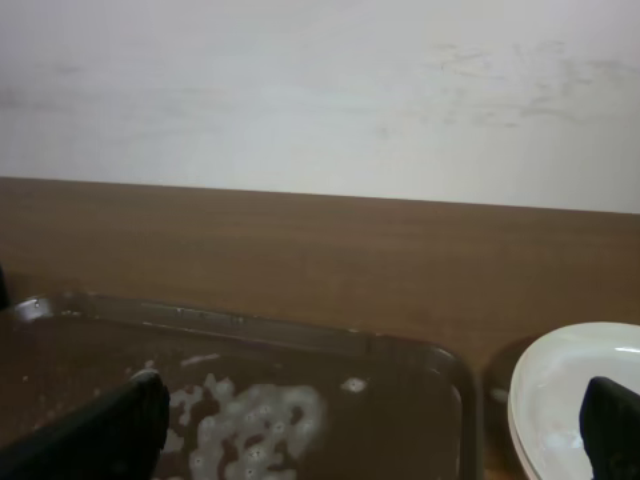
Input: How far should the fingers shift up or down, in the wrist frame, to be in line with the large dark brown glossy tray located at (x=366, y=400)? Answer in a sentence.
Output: In gripper coordinates, the vertical delta from the gripper's pointing axis to the large dark brown glossy tray located at (x=366, y=400) is 6.4 inches down.
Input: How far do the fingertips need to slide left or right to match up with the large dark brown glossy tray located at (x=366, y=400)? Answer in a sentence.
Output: The horizontal offset in the image from the tool tip to the large dark brown glossy tray located at (x=366, y=400) is 0.2 inches left.
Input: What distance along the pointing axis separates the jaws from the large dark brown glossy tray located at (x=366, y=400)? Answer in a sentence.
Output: The approach depth from the fingertips to the large dark brown glossy tray located at (x=366, y=400) is about 6.3 inches.
